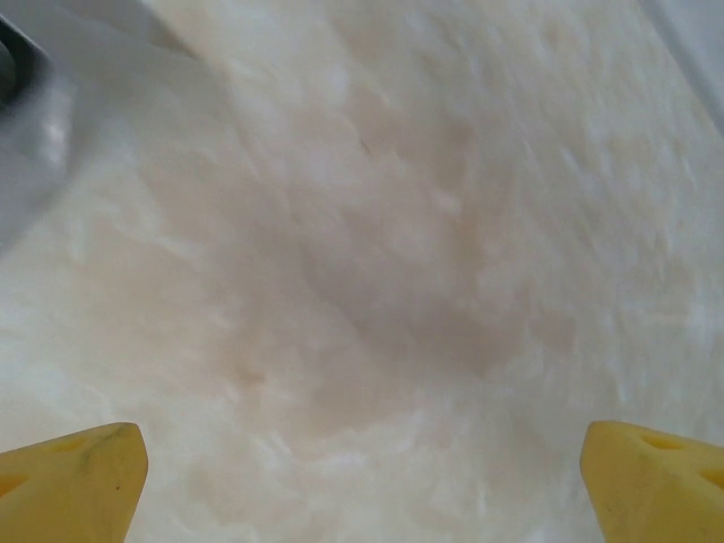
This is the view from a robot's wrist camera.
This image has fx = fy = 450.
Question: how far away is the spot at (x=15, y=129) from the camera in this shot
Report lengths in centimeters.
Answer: Roughly 15.9 cm.

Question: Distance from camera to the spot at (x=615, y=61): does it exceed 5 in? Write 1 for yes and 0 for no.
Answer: 1

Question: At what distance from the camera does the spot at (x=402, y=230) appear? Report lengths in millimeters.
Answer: About 222 mm from the camera.

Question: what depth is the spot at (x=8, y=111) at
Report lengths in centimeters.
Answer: 15.7 cm from the camera.

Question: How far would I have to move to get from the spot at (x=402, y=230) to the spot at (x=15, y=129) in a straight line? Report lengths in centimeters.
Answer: Approximately 16.1 cm.

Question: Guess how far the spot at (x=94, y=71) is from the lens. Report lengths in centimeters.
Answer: Somewhere near 16.9 cm.

